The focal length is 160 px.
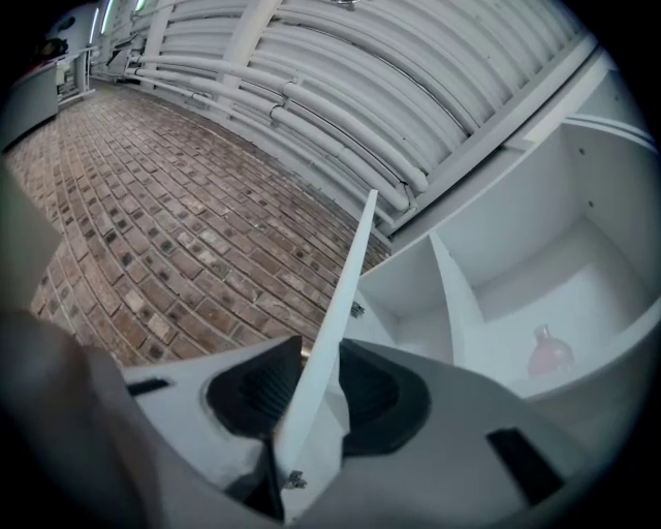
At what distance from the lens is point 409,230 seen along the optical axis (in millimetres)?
1065

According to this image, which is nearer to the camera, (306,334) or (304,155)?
(306,334)

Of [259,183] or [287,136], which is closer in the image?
[259,183]

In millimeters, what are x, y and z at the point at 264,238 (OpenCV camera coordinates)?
(-230, -93, 572)

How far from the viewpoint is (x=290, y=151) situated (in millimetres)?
915

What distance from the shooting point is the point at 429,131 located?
0.795 metres

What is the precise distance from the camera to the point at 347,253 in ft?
2.617

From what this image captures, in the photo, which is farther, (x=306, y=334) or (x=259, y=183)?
(x=259, y=183)

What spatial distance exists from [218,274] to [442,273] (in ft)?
1.787

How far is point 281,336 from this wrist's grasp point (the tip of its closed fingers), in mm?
384

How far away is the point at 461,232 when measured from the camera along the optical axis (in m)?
0.280

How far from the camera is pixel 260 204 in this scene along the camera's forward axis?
646 mm

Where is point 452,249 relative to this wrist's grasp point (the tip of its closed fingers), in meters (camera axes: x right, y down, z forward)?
(0.308, -0.084, 0.201)

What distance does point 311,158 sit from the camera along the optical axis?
0.832m

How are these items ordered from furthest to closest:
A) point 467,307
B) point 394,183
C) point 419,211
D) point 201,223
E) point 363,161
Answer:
point 394,183 > point 419,211 > point 363,161 > point 201,223 > point 467,307

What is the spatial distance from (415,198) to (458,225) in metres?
0.876

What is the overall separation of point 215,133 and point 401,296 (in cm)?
139.2

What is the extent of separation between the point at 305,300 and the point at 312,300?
0.094ft

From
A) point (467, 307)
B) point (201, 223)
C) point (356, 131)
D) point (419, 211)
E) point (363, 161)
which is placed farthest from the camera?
point (419, 211)

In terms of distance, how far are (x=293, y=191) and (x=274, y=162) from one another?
29.1 centimetres

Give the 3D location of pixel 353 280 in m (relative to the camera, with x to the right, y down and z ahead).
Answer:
(0.024, 0.015, 0.129)

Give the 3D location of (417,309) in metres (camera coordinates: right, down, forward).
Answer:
(0.309, 0.157, 0.466)

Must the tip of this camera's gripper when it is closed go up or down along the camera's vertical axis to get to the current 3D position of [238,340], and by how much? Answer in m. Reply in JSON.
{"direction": "down", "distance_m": 0.156}

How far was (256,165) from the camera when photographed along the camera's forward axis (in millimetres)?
771

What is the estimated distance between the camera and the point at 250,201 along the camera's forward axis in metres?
0.619

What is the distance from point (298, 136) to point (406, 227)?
998 millimetres

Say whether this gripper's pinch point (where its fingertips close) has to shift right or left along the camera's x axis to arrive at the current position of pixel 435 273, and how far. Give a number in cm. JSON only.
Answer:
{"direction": "right", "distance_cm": 29.7}
